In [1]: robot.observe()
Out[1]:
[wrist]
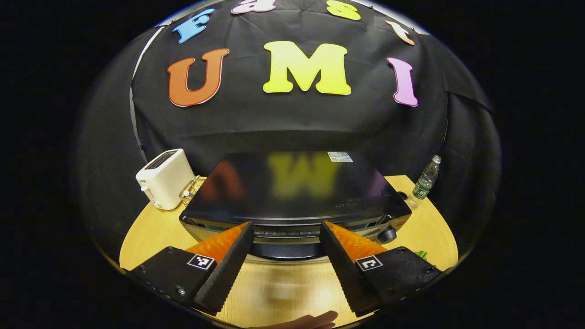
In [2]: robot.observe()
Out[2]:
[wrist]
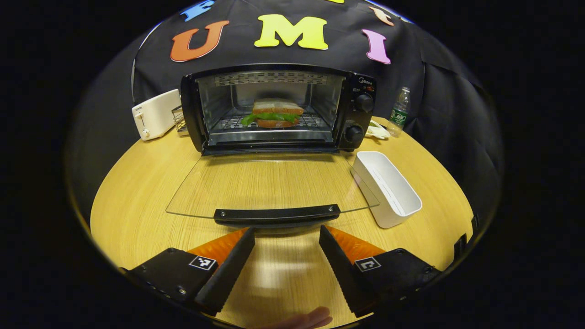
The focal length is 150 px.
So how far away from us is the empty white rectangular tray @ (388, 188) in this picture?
20.8 centimetres.
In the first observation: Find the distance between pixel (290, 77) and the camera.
41.7 centimetres.
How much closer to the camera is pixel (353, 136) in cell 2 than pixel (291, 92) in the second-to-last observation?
20.5 centimetres.
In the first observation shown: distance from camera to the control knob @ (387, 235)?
15.1 centimetres.
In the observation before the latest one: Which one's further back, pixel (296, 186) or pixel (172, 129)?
Pixel (172, 129).
